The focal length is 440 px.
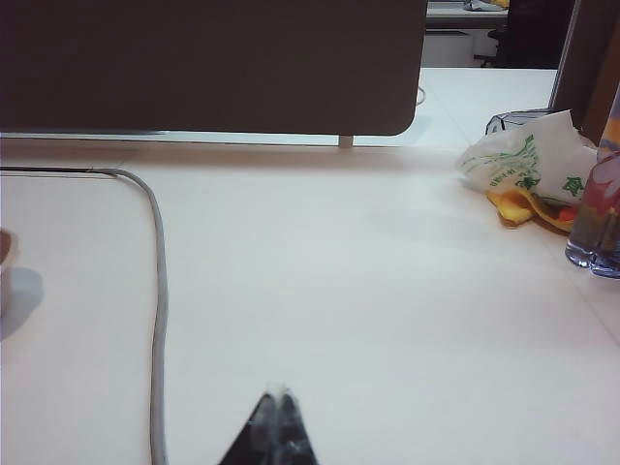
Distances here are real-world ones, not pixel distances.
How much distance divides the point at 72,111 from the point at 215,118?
0.225 meters

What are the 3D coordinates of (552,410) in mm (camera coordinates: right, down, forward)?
(147, 111, 275)

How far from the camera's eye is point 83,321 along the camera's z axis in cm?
34.6

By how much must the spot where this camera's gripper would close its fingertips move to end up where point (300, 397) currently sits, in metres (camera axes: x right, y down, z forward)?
(-0.001, 0.069, 0.187)

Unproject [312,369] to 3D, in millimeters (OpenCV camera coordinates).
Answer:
(-2, 95, 303)

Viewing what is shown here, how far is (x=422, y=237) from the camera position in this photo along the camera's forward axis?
18.06 inches

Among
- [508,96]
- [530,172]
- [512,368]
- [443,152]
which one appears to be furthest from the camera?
[508,96]

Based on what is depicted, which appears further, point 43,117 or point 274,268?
point 43,117

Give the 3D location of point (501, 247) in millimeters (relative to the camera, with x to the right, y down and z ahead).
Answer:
(186, 16, 442)

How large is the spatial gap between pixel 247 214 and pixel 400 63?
0.309 metres

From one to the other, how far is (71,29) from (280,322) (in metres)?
0.547

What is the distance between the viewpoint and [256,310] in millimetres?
357

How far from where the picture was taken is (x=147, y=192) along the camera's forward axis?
1.793ft

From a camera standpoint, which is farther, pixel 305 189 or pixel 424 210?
pixel 305 189

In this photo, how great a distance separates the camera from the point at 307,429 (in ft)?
0.863

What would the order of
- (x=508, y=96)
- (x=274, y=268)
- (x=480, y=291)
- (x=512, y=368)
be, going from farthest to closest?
(x=508, y=96) > (x=274, y=268) > (x=480, y=291) > (x=512, y=368)

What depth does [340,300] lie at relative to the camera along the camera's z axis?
367 mm

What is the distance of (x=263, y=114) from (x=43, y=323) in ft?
1.393

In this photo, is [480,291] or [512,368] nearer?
[512,368]

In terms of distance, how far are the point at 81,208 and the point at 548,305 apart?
492 mm

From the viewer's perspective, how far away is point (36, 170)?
2.005 feet

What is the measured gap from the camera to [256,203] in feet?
1.723

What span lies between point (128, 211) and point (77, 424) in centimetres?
28.7

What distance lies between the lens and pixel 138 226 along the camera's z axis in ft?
1.564

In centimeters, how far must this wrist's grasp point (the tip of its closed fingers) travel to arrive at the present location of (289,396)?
20.0

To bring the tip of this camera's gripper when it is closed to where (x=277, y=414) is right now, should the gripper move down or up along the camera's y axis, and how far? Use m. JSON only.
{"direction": "down", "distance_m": 0.075}

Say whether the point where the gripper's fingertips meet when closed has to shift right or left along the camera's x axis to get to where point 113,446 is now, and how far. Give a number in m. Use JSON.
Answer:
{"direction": "left", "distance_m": 0.107}
